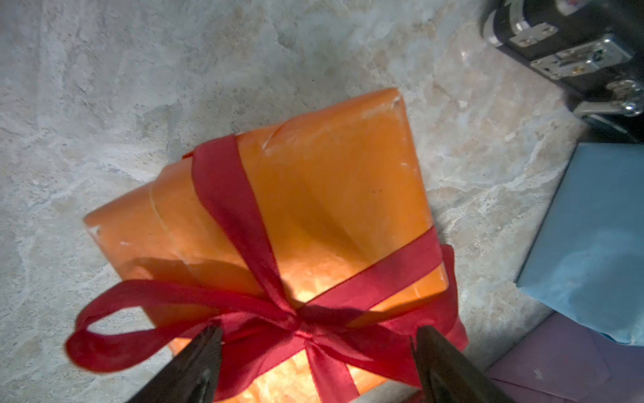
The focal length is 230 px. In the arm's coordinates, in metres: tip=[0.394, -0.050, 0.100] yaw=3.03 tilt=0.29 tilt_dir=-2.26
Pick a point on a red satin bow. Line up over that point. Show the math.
Red satin bow: pixel (279, 315)
Where the gripper would land: (315, 321)
Offset right in the image ≈ -0.016 m
Offset up in the image ≈ 0.006 m
Image right, in the arm's axes = (cos(yaw), sin(yaw)) = (cos(3.03), sin(3.03)) = (-0.994, 0.111)
Image up, in the arm's axes = (-sin(yaw), cos(yaw)) = (-0.111, -0.994)
Move = offset right * image right + offset up * image up = -0.016 * (-0.994, 0.111) + 0.006 * (-0.111, -0.994) = (0.015, -0.008) m
Goal = tip + move = (0.394, -0.050) + (0.015, -0.008) = (0.409, -0.058) m
Distance to move = sqrt(0.015^2 + (-0.008)^2) = 0.017 m
Lined up before the move (within 0.02 m)? 0.017 < 0.02, so yes
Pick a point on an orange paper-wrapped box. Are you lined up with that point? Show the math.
Orange paper-wrapped box: pixel (333, 194)
Where the gripper would land: (315, 321)
Offset right in the image ≈ 0.009 m
Offset up in the image ≈ 0.052 m
Image right, in the arm's axes = (cos(yaw), sin(yaw)) = (cos(3.03), sin(3.03)) = (-0.994, 0.111)
Image up, in the arm's axes = (-sin(yaw), cos(yaw)) = (-0.111, -0.994)
Move = offset right * image right + offset up * image up = 0.009 * (-0.994, 0.111) + 0.052 * (-0.111, -0.994) = (-0.015, -0.051) m
Goal = tip + move = (0.394, -0.050) + (-0.015, -0.051) = (0.379, -0.101) m
Distance to move = sqrt((-0.015)^2 + (-0.051)^2) = 0.053 m
Lined up (within 0.02 m)? 0.053 >= 0.02, so no
